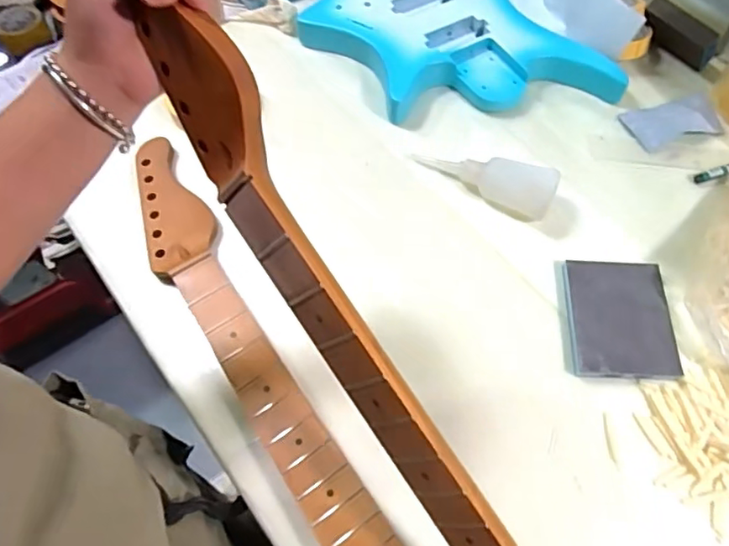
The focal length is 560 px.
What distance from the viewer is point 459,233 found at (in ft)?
1.952

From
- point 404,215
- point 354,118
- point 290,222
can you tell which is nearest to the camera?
point 290,222

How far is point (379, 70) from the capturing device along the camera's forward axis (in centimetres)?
71.4

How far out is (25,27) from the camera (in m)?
1.222

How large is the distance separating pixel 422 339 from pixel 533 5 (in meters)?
0.534

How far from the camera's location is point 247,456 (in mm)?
504

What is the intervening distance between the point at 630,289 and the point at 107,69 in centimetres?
48.2

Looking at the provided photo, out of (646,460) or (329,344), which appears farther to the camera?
(646,460)

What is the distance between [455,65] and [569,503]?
49.7cm

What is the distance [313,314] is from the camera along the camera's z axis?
0.337 meters

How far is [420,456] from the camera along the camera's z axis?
0.337 meters

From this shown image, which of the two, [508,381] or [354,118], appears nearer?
[508,381]

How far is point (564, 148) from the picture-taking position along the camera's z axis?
2.102 feet

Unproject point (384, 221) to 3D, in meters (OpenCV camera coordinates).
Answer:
(0.025, -0.059, 0.622)

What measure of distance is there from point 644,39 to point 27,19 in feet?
4.013

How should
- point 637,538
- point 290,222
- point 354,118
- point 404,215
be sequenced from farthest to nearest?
point 354,118 → point 404,215 → point 637,538 → point 290,222

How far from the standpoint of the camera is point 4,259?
40.0 centimetres

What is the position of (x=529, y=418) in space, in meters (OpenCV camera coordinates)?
(0.150, 0.130, 0.494)

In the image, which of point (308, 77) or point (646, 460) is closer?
point (646, 460)

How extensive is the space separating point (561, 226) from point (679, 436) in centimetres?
23.2

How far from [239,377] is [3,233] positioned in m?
0.209

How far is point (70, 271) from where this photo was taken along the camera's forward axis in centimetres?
93.5

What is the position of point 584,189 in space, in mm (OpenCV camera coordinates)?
(255, -96, 612)
